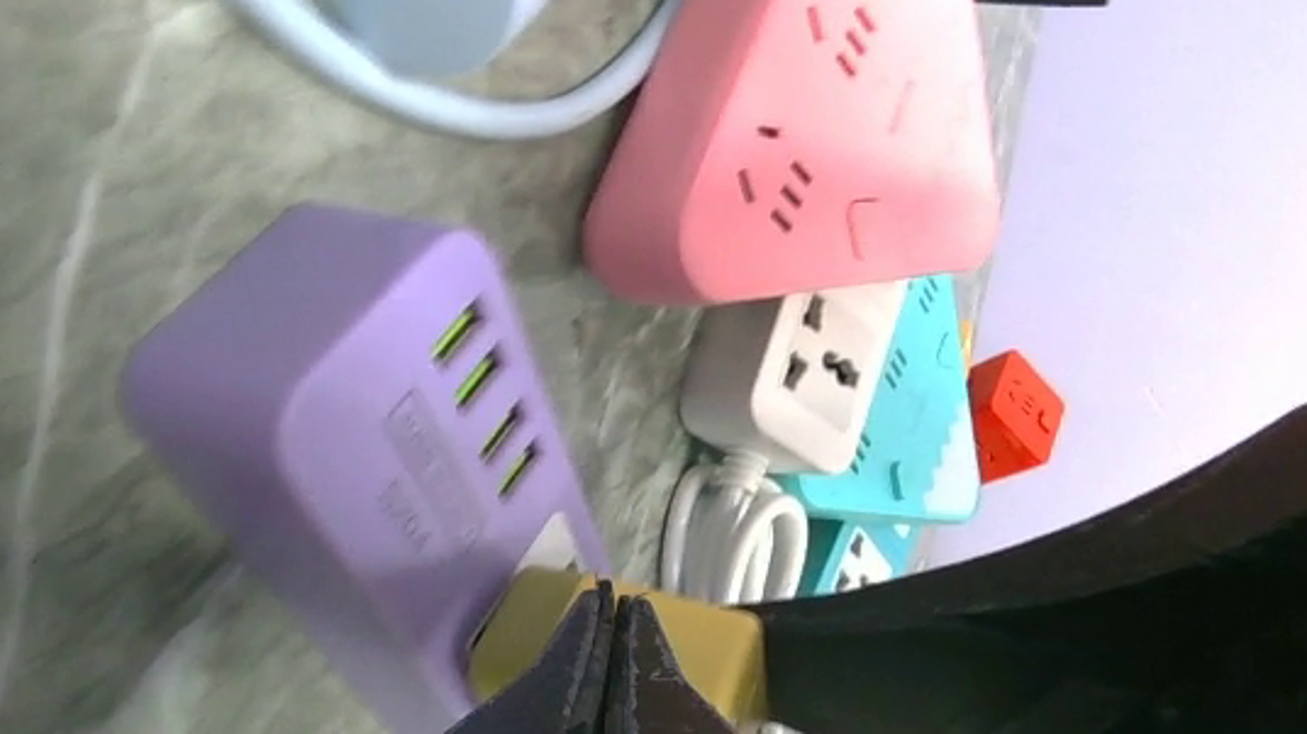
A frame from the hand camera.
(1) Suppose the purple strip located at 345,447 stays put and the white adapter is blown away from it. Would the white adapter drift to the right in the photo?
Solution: yes
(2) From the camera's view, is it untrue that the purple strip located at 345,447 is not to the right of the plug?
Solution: no
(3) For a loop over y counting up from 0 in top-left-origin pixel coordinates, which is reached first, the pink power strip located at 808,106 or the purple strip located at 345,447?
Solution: the pink power strip
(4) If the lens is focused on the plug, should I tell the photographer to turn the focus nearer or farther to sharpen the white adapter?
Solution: farther
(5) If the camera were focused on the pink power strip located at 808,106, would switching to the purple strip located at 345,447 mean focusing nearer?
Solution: yes
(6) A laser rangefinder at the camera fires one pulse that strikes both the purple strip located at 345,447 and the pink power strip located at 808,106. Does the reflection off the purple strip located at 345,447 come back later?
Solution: no
